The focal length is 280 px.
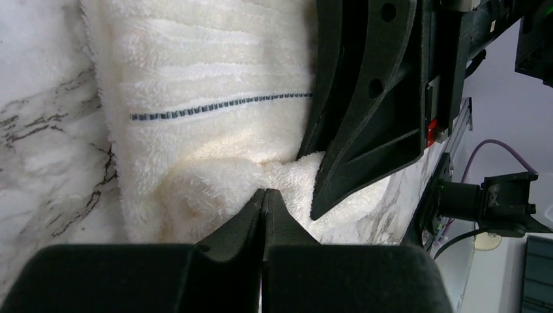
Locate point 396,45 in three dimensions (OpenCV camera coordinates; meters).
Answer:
(0.051, -0.049, 0.122)

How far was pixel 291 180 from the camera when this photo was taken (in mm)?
152

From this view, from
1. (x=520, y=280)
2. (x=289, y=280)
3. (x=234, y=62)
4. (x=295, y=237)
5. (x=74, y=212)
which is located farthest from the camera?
(x=520, y=280)

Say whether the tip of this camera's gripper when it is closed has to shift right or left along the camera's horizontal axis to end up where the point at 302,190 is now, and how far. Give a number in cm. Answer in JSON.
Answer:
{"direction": "right", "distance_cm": 2.0}

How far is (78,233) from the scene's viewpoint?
0.11 meters

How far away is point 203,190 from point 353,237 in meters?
0.21

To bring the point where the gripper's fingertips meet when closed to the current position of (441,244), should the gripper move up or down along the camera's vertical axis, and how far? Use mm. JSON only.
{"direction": "down", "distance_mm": 142}

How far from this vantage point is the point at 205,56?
4.83 inches

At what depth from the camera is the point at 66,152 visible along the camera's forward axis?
105mm

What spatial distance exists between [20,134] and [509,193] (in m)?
0.53

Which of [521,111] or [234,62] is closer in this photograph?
[234,62]

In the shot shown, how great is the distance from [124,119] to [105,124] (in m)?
0.01

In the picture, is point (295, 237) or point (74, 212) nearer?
point (295, 237)

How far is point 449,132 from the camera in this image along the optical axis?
0.17 metres

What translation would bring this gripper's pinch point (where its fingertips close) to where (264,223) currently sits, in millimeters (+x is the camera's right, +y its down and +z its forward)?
(2, 4, -51)

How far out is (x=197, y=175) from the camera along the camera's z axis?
0.12 meters

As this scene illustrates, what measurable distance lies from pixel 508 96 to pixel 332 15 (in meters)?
0.67

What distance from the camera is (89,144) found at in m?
0.11

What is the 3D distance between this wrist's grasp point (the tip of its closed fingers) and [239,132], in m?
0.04

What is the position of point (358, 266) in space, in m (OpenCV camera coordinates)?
(0.009, 0.012, 0.032)

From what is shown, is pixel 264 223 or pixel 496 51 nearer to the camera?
pixel 264 223

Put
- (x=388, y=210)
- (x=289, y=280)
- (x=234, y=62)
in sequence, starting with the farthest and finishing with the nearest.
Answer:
(x=388, y=210)
(x=234, y=62)
(x=289, y=280)

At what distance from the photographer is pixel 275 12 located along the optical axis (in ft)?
0.50

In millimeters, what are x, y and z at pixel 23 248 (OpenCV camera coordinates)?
(-89, 31, 98)

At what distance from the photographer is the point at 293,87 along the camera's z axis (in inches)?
6.55

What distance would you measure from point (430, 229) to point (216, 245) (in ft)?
1.56

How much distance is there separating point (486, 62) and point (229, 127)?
678 millimetres
